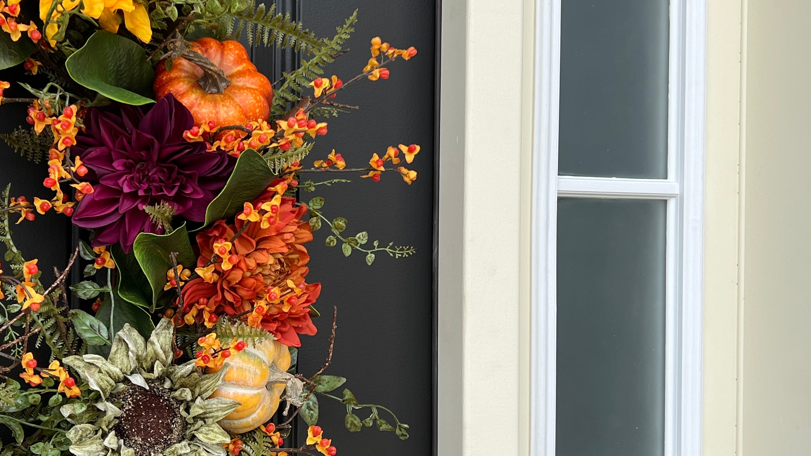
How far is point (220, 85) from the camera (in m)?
0.93
